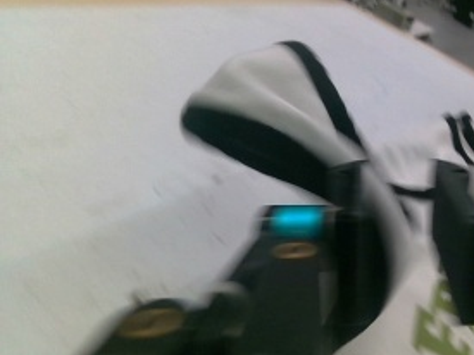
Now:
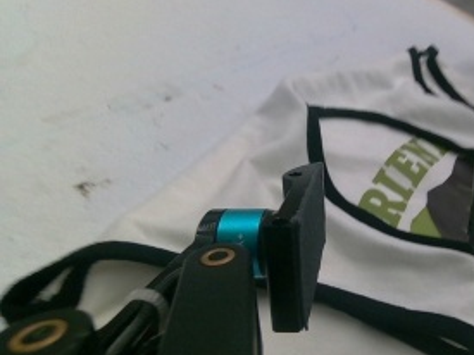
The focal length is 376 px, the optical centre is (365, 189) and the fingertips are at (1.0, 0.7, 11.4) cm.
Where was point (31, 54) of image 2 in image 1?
[72, 130]
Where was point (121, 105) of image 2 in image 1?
[169, 190]
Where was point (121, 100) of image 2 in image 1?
[168, 183]
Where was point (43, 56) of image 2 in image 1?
[84, 132]
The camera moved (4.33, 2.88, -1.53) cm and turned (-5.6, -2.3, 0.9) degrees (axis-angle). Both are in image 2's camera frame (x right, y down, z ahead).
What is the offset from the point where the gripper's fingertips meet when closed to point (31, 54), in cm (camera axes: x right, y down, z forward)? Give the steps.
Same point in image 1: (72, 130)
Lens distortion: small
Corrected for the turn = (72, 130) rotated by (5.6, 2.3, -0.9) degrees = (89, 99)
Parallax in x = 89 - 31 = 58 px
Pixels from centre = 89 - 365 = -276 px
Depth = (focal length * move right - pixels from centre * move ahead) / parallax = (376 * 4.33 - (-276) * (-1.53)) / 58 = (1628.08 - 422.28) / 58 = 1205.8 / 58 = 20.8 cm
Right of the camera ≈ -18.7 cm
Down from the camera ≈ -7.6 cm
Offset = (right, down, depth) - fingertips = (-18.7, -7.6, 20.8) - (1.0, 0.7, 11.4) = (-19.7, -8.3, 9.4) cm
If I closed now, would that point be between the fingertips? no
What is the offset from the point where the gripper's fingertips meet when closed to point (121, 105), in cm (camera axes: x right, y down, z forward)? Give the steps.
Same point in image 1: (169, 190)
Lens distortion: small
Corrected for the turn = (169, 190) rotated by (5.6, 2.3, -0.9) degrees = (187, 156)
Parallax in x = 187 - 121 = 66 px
Pixels from centre = 187 - 365 = -178 px
Depth = (focal length * move right - pixels from centre * move ahead) / parallax = (376 * 4.33 - (-178) * (-1.53)) / 66 = (1628.08 - 272.34) / 66 = 1355.74 / 66 = 20.5 cm
Right of the camera = (x - centre x) * depth / focal length = (121 - 365) * 20.5 / 376 = -13.3 cm
Down from the camera = (y - centre y) * depth / focal length = (105 - 189) * 20.5 / 376 = -4.6 cm
Offset = (right, down, depth) - fingertips = (-13.3, -4.6, 20.5) - (1.0, 0.7, 11.4) = (-14.3, -5.3, 9.1) cm
If I closed now, would that point be between the fingertips? no
